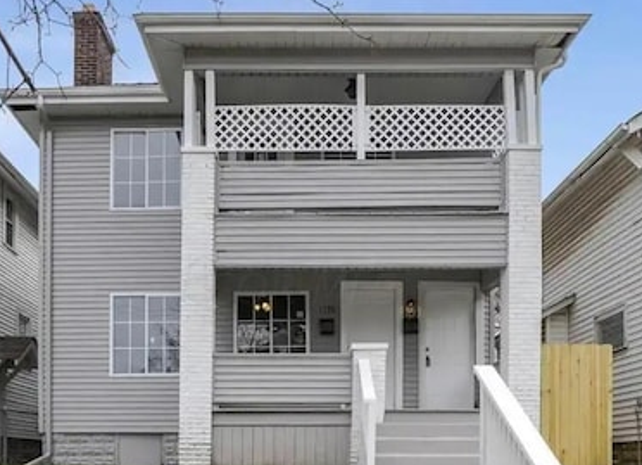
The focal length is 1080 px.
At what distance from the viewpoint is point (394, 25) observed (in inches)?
569

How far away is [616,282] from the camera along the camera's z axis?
18752 millimetres

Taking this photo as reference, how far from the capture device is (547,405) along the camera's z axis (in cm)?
1462

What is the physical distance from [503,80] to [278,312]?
4.93 metres

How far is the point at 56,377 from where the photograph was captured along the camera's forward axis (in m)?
17.7

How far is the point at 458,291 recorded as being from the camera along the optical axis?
1677 cm

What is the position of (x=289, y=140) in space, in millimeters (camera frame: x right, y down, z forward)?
(-445, -1268, 15150)

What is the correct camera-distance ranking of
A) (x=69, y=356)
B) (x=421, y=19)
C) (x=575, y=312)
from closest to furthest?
1. (x=421, y=19)
2. (x=69, y=356)
3. (x=575, y=312)

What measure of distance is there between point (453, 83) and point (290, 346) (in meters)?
4.73

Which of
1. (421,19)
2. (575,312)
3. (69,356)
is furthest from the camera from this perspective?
(575,312)

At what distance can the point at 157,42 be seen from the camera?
48.6 feet

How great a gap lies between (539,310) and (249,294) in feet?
15.4

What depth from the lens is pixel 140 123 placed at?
722 inches

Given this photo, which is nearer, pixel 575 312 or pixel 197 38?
pixel 197 38

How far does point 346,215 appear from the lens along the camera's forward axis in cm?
1485

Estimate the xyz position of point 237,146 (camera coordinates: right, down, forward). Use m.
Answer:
(-1.16, -1.19, 15.03)

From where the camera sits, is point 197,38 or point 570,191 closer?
point 197,38

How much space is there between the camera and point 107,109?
18156 mm

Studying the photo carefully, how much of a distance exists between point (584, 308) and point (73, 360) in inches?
379

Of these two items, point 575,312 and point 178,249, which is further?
point 575,312

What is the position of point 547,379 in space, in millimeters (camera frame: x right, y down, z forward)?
(3074, 1989, 14712)

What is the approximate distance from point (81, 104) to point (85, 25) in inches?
76.2

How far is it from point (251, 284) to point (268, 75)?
3378mm
